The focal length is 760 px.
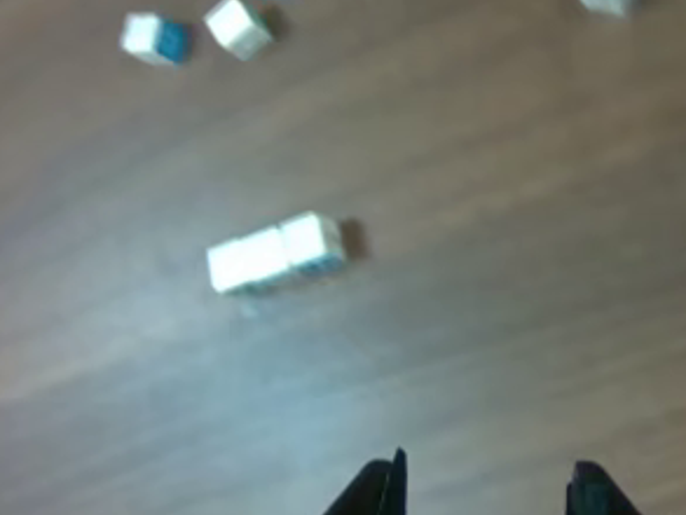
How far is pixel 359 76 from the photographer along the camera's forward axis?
1.863 ft

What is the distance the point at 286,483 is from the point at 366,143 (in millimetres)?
242

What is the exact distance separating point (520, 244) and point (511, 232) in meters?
0.01

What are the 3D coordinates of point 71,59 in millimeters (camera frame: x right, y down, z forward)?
(-235, -176, 716)

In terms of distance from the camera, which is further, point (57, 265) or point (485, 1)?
point (57, 265)

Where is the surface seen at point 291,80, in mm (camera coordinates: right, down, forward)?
(-37, -137, 597)

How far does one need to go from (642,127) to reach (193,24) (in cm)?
38.7

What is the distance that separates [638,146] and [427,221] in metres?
0.15

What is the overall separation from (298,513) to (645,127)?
34.3 centimetres

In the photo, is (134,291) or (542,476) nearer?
(542,476)

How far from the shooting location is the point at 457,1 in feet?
1.76

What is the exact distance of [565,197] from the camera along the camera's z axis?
0.47 meters

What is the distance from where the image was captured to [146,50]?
25.14 inches

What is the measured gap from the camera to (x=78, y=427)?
0.64 metres

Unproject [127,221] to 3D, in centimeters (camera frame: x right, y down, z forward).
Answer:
(-16.8, -3.0, 65.0)

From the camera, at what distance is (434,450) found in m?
0.49

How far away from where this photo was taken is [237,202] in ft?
1.97

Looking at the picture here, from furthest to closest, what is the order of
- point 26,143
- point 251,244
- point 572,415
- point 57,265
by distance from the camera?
point 26,143
point 57,265
point 251,244
point 572,415

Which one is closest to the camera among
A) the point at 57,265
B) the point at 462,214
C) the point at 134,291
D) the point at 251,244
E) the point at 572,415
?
the point at 572,415

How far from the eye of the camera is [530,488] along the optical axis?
0.46m

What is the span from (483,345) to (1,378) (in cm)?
41.8

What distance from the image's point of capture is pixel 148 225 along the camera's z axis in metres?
0.64

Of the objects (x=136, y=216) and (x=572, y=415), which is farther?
(x=136, y=216)
